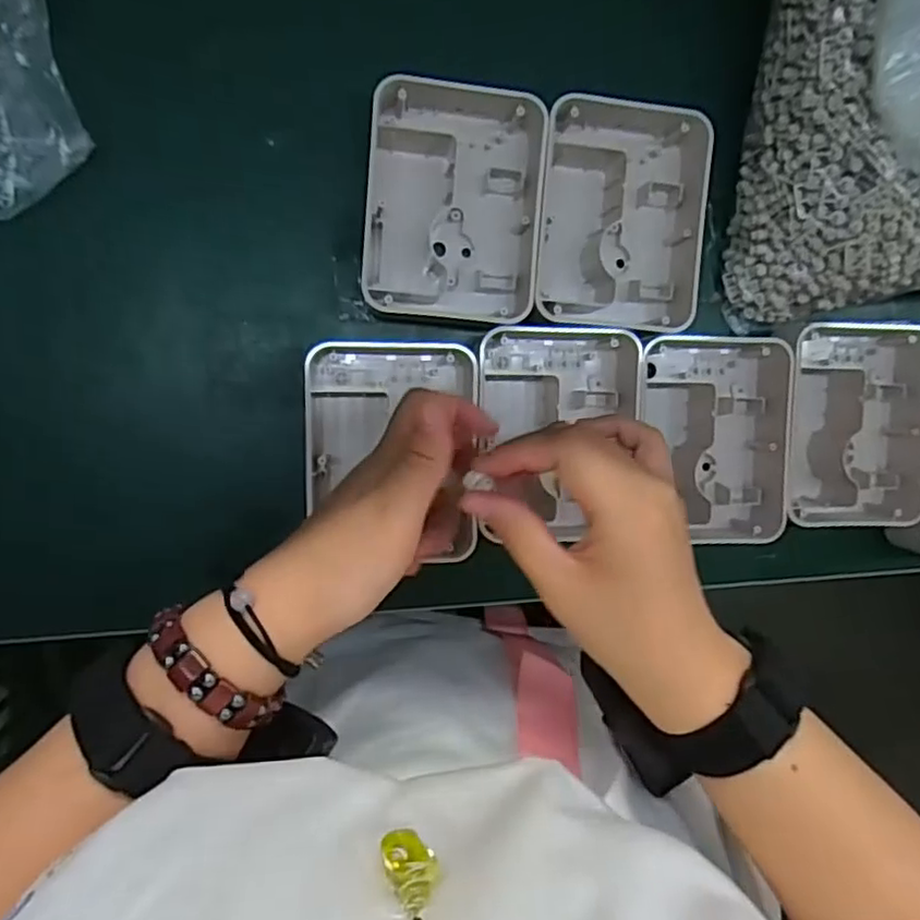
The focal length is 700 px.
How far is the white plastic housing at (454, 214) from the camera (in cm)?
41.2
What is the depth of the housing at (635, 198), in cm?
42.4
